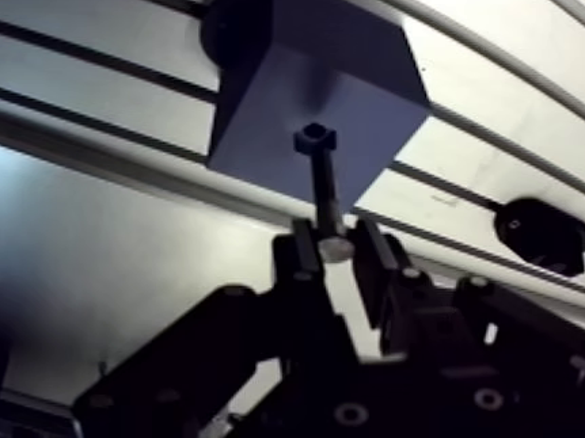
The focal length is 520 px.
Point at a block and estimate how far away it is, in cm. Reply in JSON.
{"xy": [314, 83], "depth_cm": 20.1}
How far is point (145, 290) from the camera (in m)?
0.43
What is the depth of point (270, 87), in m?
0.20
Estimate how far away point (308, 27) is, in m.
0.21
